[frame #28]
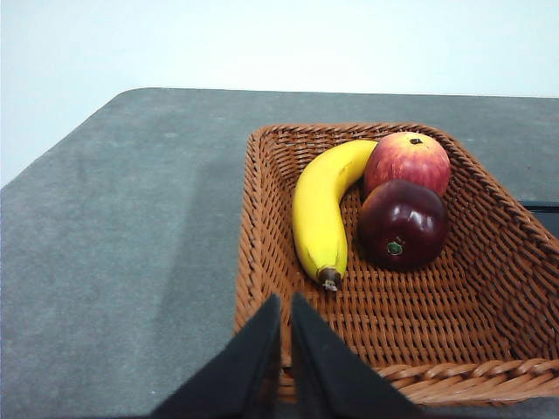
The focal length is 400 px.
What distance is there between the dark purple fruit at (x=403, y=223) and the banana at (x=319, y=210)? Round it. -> They're about 6 centimeters apart.
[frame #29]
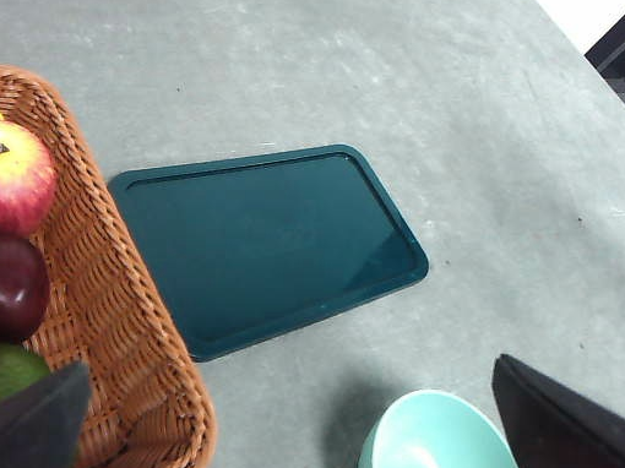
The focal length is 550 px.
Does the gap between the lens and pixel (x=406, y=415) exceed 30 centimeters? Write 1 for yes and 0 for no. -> 1
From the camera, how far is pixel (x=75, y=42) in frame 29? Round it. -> The depth is 50 centimeters.
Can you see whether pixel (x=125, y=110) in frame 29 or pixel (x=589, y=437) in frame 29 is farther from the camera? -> That's pixel (x=125, y=110) in frame 29.
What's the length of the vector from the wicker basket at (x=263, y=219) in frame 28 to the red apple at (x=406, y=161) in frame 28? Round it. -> Roughly 13 centimeters in a straight line.
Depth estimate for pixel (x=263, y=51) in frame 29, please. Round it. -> Looks like 61 centimeters.
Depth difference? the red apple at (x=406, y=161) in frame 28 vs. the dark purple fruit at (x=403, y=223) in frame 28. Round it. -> Estimated 5 centimeters.
